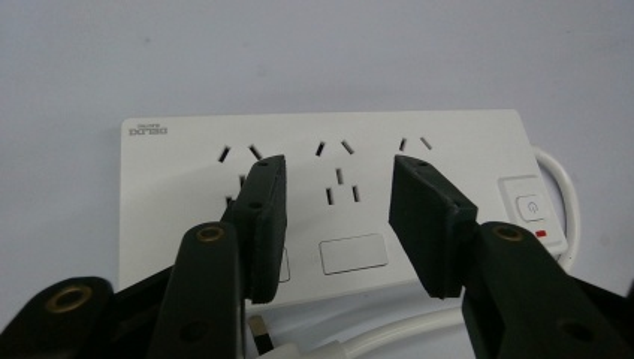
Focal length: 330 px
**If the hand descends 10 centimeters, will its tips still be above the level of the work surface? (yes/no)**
No

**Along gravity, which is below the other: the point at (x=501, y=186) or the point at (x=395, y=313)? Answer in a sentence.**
The point at (x=395, y=313) is lower.

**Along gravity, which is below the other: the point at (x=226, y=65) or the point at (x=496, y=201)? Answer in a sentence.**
It's the point at (x=226, y=65).

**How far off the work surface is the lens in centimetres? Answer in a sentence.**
The camera is at 16.0 centimeters.

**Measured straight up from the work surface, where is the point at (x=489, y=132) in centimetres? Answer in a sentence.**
It's 2.5 centimeters up.

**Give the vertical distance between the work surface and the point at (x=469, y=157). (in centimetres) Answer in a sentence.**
It's 2.5 centimeters up.

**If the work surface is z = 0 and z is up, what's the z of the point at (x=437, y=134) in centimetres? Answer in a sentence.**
Its height is 2.5 centimeters.

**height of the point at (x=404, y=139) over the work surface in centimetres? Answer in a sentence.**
Its height is 2.5 centimeters.

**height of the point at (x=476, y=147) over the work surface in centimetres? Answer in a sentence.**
Its height is 2.5 centimeters.

